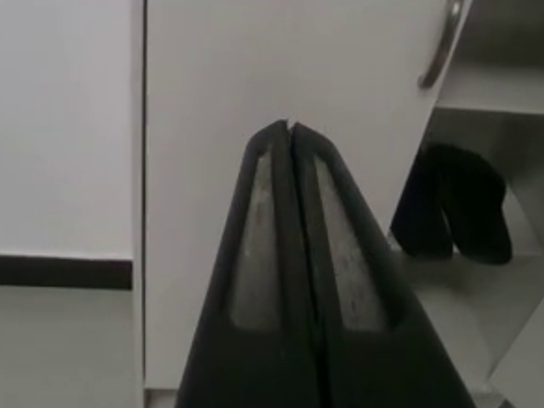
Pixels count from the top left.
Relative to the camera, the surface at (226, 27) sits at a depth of 42 cm.
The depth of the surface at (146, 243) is 55 cm.
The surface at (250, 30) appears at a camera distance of 42 cm.
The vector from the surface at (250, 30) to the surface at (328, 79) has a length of 7 cm.
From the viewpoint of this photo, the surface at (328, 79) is 46 cm away.
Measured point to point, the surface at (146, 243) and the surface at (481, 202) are 42 cm apart.
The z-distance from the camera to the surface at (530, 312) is 76 cm.
